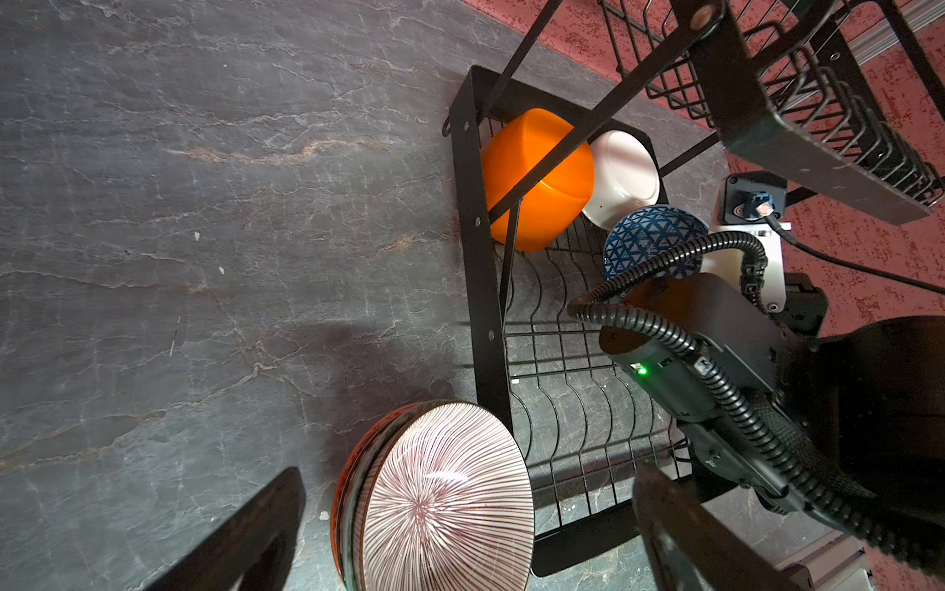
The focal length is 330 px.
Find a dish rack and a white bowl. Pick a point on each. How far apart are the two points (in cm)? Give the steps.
Dish rack: at (539, 364), depth ≈ 34.4 cm
White bowl: at (625, 167), depth ≈ 38.4 cm
Difference in the image plane ≈ 23.2 cm
Depth difference = 38.4 - 34.4 = 4.0 cm
Total distance = √(difference in the image plane² + depth difference²) = √(23.2² + 4.0²) = 23.5 cm
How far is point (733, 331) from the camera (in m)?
0.158
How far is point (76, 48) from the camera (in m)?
0.239
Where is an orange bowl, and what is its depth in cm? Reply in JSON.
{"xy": [552, 204], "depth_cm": 29.0}
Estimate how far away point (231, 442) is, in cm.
22.1
